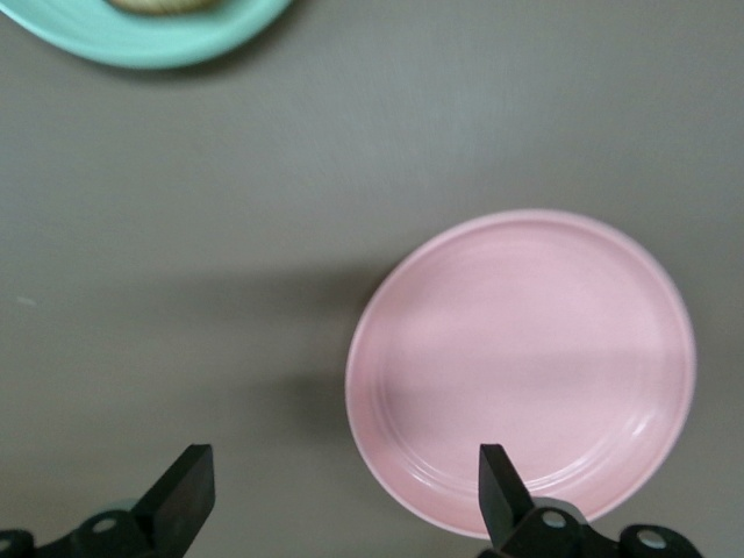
> What is the Euclidean distance from the gripper fingertips to the plate @ (530, 331)? No need to be exact.
Looks like 15 cm.
